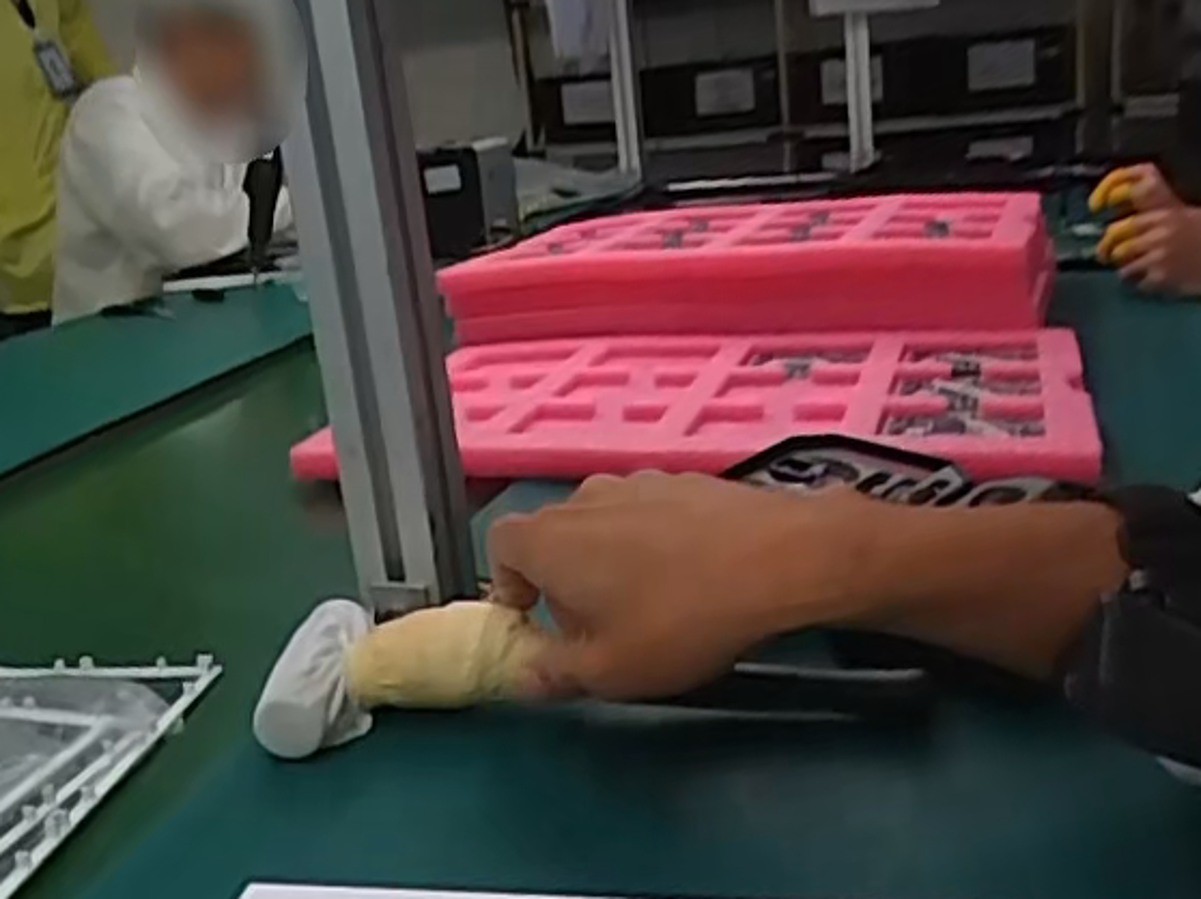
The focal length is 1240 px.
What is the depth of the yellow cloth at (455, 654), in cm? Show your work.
Endpoints: (346, 651), (538, 651)
Actual size: about 7.3 cm
Size in the image = 538 - 346 = 192 px
Distance = focal length * actual size / size in the image = 1240 * 7.3 / 192 = 47.1 cm
